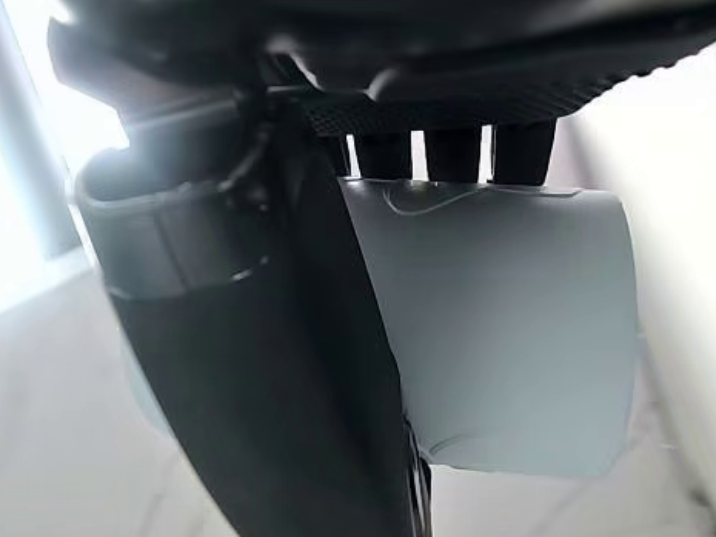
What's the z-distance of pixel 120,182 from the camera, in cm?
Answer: 6.3 cm
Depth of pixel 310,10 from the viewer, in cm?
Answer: 4.8 cm
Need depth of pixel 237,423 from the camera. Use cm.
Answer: 7.5 cm
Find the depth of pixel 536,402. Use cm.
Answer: 9.1 cm
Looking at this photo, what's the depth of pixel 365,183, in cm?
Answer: 11.1 cm
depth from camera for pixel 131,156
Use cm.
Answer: 6.3 cm
